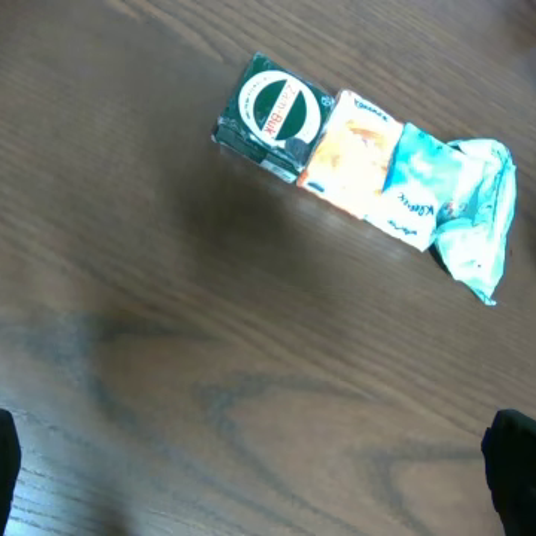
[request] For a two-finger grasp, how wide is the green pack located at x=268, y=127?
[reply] 6.0 cm
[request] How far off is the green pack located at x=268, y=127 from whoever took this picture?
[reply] 30.4 cm
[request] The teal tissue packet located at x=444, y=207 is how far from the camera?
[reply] 32.1 cm
